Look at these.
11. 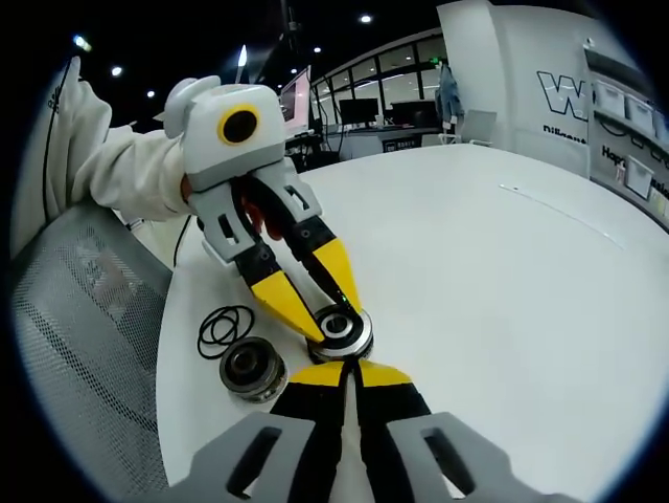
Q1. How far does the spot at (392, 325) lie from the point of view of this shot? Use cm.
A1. ~14.5 cm

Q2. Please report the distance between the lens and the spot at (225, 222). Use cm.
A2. ~12.8 cm

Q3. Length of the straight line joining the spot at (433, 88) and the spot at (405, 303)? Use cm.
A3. ~387.3 cm

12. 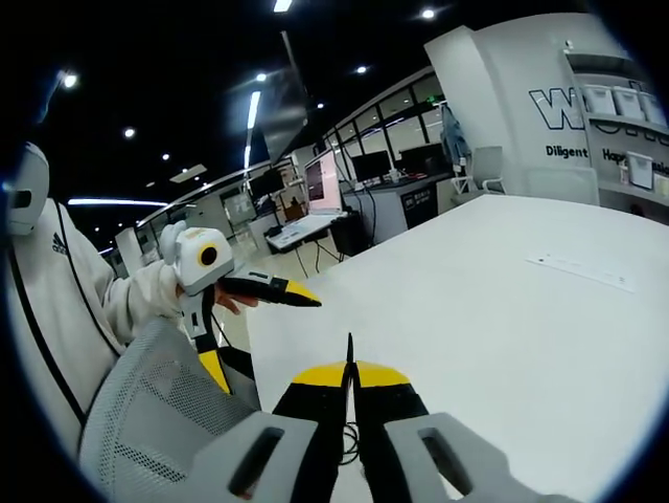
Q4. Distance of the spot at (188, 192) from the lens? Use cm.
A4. ~435.8 cm

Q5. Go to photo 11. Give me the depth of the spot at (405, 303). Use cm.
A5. ~16.0 cm

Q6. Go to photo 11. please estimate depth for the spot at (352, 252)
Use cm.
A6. ~22.6 cm

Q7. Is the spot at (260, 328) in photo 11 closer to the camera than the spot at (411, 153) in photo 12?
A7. yes

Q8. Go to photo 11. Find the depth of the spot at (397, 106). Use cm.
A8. ~292.5 cm

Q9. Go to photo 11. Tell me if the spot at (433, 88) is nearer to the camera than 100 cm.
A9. no

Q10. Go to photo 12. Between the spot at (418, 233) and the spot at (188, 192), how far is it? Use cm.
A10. ~577.4 cm

